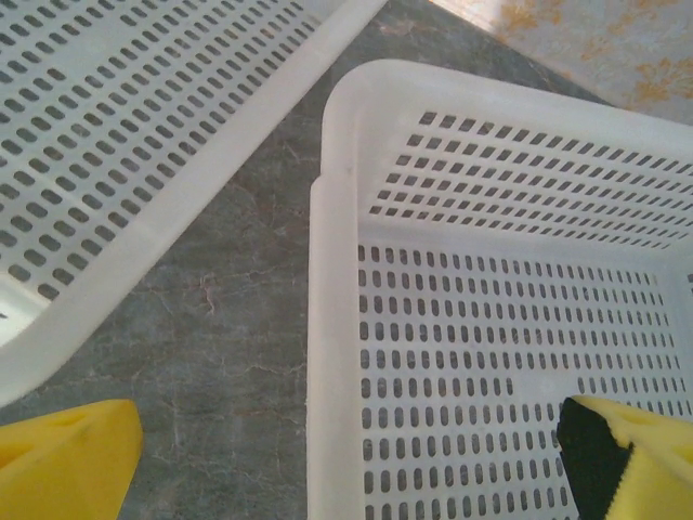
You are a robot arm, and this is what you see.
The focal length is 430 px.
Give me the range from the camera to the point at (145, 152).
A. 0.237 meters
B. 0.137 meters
A
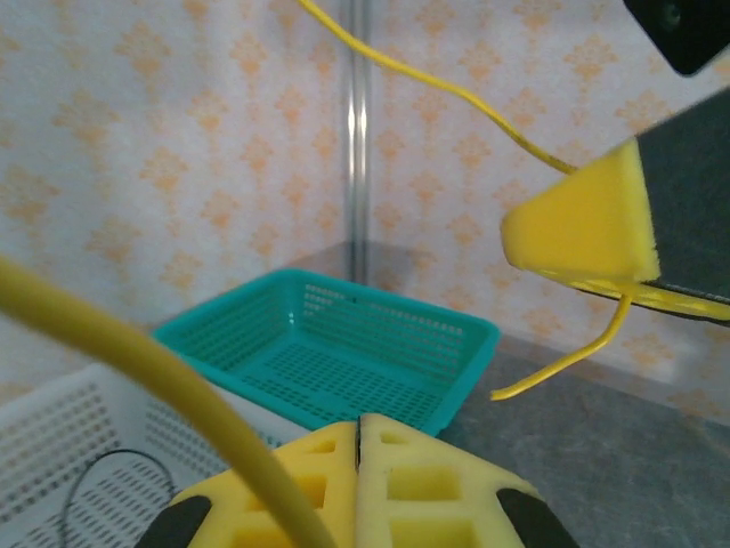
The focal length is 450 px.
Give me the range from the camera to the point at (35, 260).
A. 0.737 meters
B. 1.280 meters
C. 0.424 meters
C
